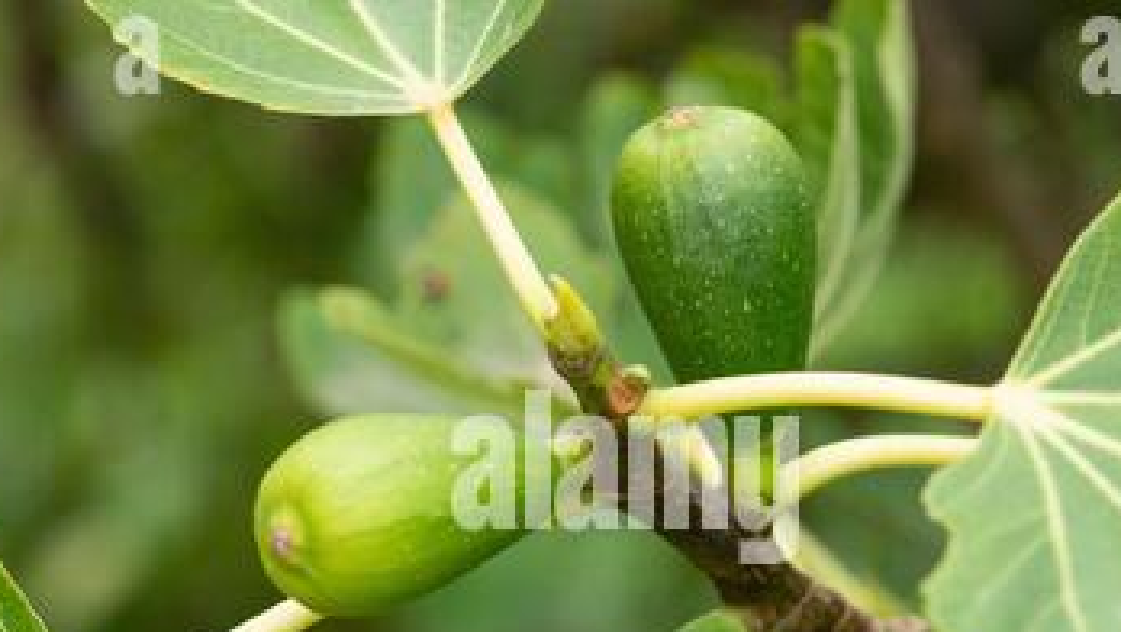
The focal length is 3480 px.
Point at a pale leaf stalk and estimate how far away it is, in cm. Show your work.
Pixel: (819, 398)
Edge pixels: (645, 401), (990, 395)
Size in pixels = sqrt((990 - 645)^2 + (401 - 395)^2) = 345 px
Actual size: about 5.3 cm
Depth = focal length * actual size / size in pixels = 3480 * 5.3 / 345 = 53.5 cm
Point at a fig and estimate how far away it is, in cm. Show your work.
Pixel: (719, 240)
Edge pixels: (687, 108), (748, 372)
Size in pixels = sqrt((748 - 687)^2 + (372 - 108)^2) = 271 px
Actual size: about 4.3 cm
Depth = focal length * actual size / size in pixels = 3480 * 4.3 / 271 = 55.2 cm
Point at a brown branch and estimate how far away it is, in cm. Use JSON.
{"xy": [732, 533], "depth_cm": 54.6}
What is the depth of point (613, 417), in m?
0.53
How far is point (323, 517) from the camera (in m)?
0.52
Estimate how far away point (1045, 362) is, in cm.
54.1
